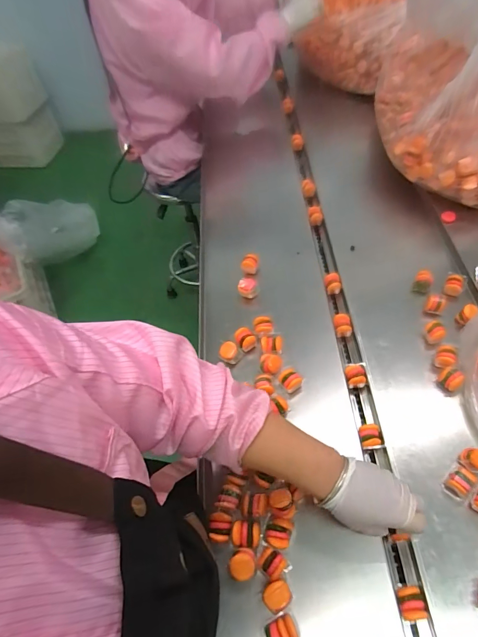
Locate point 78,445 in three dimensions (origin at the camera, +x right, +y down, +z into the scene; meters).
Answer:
(-0.102, 0.086, 0.244)

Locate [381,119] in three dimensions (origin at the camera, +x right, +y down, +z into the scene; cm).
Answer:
(31.4, -41.2, 79.7)

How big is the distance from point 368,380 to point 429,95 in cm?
60.0

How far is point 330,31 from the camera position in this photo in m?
0.996

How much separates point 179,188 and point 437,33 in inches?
30.92

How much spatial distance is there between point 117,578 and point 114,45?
1.216m

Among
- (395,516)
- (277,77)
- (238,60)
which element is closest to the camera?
(395,516)

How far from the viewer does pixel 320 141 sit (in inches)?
43.89

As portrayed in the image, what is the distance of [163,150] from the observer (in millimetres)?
1173

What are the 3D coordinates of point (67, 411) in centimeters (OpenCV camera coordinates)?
(-10.5, 6.3, 24.1)

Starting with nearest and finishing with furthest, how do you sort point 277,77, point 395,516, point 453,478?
point 395,516, point 453,478, point 277,77

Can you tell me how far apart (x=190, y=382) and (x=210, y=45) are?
0.893 metres

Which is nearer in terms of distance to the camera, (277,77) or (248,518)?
(248,518)

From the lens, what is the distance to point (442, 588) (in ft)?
1.213

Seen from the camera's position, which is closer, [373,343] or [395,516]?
[395,516]

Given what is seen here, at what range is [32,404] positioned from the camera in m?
0.225

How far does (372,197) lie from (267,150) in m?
0.345

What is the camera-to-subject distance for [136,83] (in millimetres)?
1119

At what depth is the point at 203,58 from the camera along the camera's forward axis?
0.975 meters

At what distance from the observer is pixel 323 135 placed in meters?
1.110

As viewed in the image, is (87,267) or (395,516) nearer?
(395,516)

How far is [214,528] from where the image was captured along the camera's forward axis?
0.438 metres

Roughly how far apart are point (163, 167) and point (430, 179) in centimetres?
79.5
